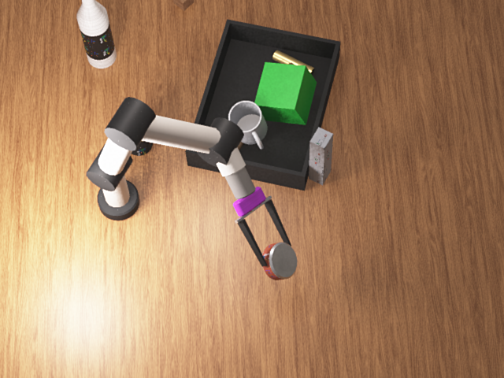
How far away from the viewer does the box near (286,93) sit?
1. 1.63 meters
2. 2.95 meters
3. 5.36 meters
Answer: 2.
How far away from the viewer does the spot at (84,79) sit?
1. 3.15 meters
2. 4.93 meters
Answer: 1.
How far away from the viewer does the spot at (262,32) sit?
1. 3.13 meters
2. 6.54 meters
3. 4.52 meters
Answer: 1.
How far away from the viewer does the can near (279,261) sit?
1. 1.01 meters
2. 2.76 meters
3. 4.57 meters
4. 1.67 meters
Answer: 2.
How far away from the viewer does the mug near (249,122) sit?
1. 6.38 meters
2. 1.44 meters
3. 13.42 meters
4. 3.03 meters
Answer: 4.
